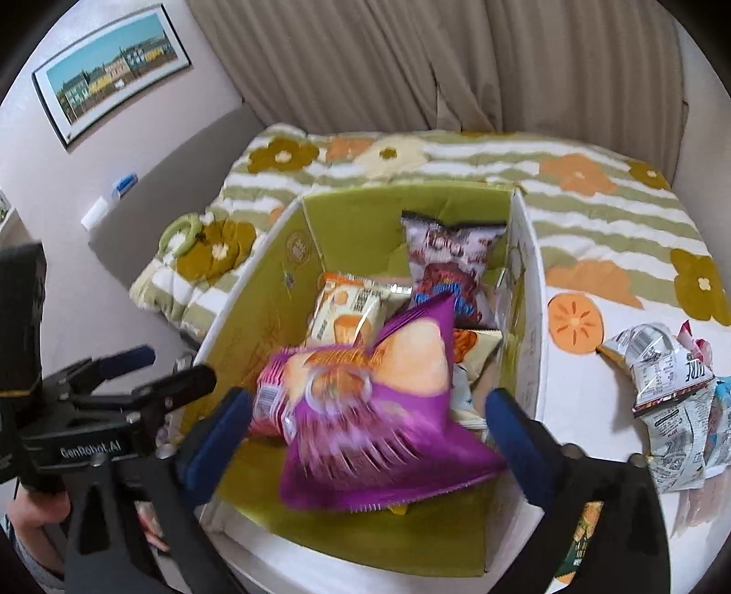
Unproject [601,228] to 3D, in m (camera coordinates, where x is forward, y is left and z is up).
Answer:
(0.514, -0.613, 0.218)

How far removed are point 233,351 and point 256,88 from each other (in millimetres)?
1495

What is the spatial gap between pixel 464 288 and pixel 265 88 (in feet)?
4.922

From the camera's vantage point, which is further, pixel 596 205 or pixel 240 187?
pixel 240 187

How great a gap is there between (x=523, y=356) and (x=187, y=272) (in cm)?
87.6

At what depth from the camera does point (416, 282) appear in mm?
290

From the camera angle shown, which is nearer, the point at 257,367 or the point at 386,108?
the point at 257,367

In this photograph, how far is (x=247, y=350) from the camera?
0.260 m

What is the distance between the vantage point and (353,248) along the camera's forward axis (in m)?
0.342

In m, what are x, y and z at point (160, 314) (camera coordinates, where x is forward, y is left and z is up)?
(0.963, 0.881, -0.010)

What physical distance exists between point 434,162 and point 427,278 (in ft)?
2.571

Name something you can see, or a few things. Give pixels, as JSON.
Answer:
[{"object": "purple snack bag", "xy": [389, 411]}]

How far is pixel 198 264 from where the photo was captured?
0.740m

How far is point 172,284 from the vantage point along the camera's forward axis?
715 mm

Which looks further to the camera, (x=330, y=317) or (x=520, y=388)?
(x=330, y=317)

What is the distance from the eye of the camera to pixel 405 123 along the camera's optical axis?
1109mm

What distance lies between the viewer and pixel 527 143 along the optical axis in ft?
2.490

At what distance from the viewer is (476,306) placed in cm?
25.5
